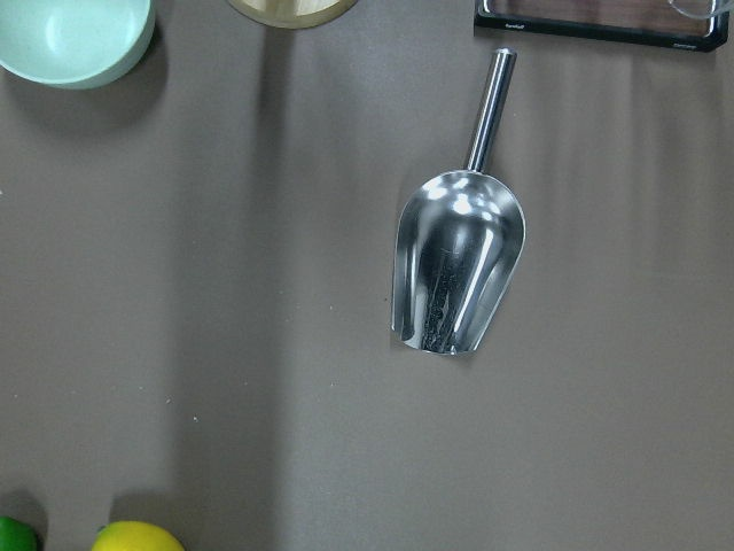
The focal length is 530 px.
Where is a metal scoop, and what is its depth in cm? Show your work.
Position in the image: (462, 223)
Edge pixels: (424, 184), (525, 222)
Size in the image = √((525 − 424)² + (222 − 184)²) = 108 px
True size ≈ 8.3 cm
Depth = focal length × true size / size in the image = 530 × 8.3 / 108 = 40.7 cm
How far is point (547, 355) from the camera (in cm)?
44.7
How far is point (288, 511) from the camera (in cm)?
43.4
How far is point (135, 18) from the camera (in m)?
0.439
